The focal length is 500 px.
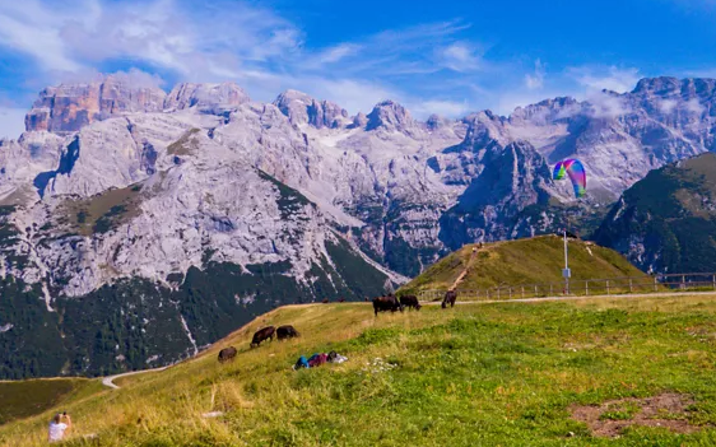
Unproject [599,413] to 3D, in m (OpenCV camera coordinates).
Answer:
(7.61, 6.01, 14.77)

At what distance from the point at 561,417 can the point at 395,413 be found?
5.24m

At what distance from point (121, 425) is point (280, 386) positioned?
5883 mm

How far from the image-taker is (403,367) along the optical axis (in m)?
22.7

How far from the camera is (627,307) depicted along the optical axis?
35.9 metres

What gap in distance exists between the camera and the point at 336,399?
18.4 meters

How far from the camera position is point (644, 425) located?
1305cm

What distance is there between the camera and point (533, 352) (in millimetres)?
24828

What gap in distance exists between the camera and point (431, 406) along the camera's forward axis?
1651cm

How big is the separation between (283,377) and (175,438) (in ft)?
25.3

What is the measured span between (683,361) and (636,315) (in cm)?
1327

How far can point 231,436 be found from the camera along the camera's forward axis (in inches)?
572

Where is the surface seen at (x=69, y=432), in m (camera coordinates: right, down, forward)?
(-10.21, 7.56, 18.80)

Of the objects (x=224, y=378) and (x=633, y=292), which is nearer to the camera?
(x=224, y=378)

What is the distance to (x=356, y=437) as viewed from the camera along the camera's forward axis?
45.7 ft

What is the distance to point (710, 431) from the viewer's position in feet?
39.6

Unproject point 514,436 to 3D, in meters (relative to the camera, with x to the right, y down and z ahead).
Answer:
(4.35, 5.96, 13.27)

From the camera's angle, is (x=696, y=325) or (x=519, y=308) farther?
(x=519, y=308)

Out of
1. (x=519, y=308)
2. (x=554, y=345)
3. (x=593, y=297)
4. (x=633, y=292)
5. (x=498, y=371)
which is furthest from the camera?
(x=633, y=292)

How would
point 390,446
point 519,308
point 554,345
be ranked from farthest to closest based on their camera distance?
1. point 519,308
2. point 554,345
3. point 390,446

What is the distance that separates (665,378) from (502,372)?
20.8 feet

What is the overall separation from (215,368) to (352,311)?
34117mm
